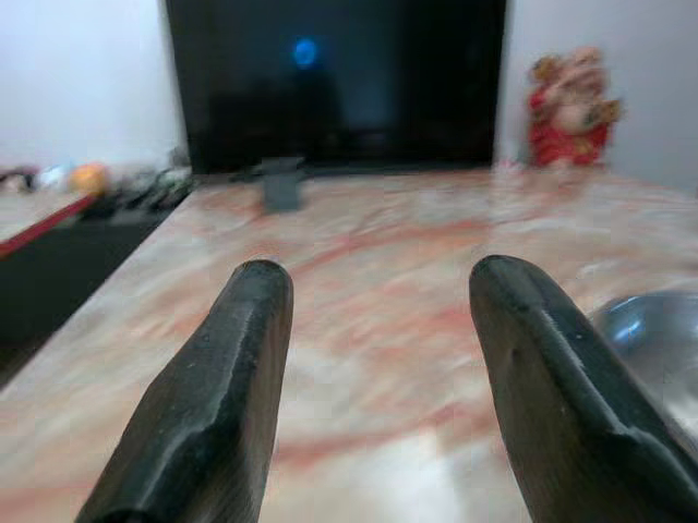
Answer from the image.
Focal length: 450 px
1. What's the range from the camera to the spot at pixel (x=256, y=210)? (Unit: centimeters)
80.0 cm
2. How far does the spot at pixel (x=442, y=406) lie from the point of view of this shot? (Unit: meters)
0.288 m
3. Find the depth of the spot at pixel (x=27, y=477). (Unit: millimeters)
250 mm
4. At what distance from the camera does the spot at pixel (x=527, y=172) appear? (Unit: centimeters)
98.3 cm
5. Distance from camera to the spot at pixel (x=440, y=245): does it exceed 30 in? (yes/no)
no
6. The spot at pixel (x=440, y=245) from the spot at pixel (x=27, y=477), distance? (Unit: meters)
0.466 m
